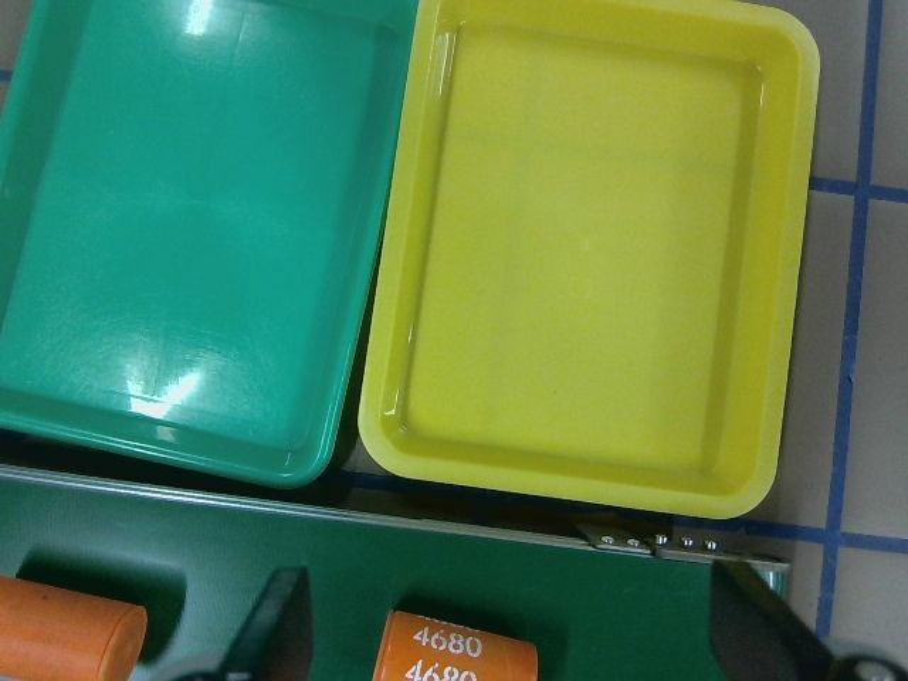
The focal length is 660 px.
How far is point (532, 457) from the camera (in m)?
0.429
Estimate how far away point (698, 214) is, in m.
0.448
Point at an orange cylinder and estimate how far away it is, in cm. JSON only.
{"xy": [423, 649], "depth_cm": 34.4}
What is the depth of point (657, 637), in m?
0.365
